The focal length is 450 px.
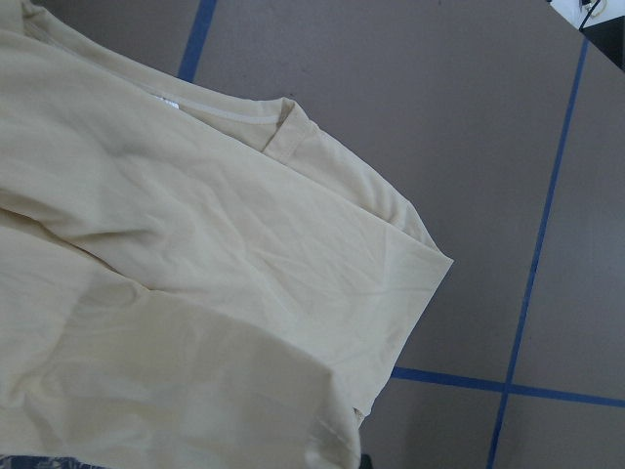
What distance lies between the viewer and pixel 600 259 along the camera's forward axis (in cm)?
55.4

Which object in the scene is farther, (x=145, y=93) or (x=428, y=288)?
(x=428, y=288)

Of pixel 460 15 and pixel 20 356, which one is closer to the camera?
pixel 20 356

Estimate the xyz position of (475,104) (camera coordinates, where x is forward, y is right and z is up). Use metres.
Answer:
(0.425, 0.152, 0.125)

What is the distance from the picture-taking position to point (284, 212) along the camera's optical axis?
326 mm

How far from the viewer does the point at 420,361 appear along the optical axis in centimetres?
41.0

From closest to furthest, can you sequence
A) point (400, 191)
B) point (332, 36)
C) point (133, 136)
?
1. point (133, 136)
2. point (332, 36)
3. point (400, 191)

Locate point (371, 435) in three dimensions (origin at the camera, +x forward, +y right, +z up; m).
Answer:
(0.386, 0.050, -0.168)

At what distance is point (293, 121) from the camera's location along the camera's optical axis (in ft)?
1.062

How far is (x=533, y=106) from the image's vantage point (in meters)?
0.470

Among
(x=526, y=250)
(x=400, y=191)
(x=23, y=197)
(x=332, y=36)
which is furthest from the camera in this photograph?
(x=526, y=250)

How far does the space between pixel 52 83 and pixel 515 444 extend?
1.748 feet

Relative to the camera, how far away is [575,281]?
529 millimetres

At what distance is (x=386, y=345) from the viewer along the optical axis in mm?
375

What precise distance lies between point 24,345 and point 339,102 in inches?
10.31

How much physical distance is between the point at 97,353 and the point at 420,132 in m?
0.299

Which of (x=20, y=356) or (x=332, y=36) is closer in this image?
(x=20, y=356)

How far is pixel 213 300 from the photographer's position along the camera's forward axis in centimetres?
29.8

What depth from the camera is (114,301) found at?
0.270m

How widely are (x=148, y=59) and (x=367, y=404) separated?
0.292 meters

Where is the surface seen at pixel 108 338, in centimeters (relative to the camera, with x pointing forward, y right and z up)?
(26.6, -11.9, -5.9)

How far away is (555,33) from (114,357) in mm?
518

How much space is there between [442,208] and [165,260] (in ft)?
0.819
